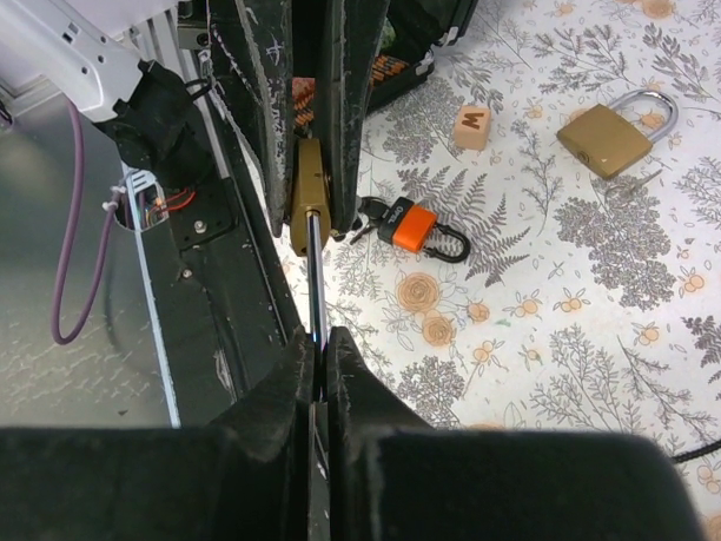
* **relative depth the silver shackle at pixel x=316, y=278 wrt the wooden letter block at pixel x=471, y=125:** -36.0 cm
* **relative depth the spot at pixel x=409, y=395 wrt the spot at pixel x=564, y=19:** -12.4 cm
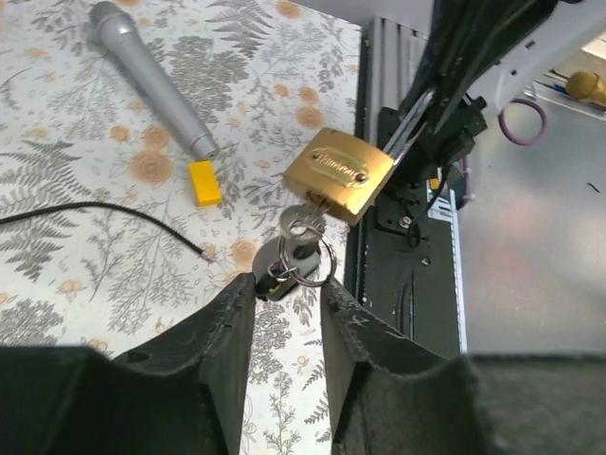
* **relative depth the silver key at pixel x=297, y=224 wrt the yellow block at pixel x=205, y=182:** -31.2 cm
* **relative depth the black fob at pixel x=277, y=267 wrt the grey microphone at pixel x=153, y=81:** -32.6 cm
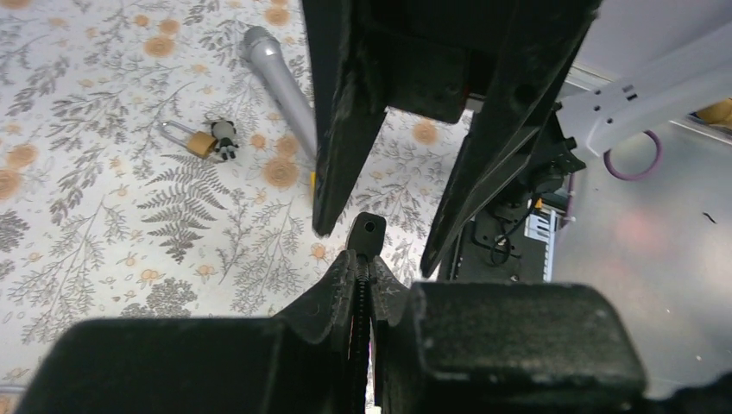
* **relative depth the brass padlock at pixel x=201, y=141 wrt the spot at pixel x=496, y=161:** 33.3 cm
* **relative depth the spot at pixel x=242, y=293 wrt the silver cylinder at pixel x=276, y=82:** -8.3 cm
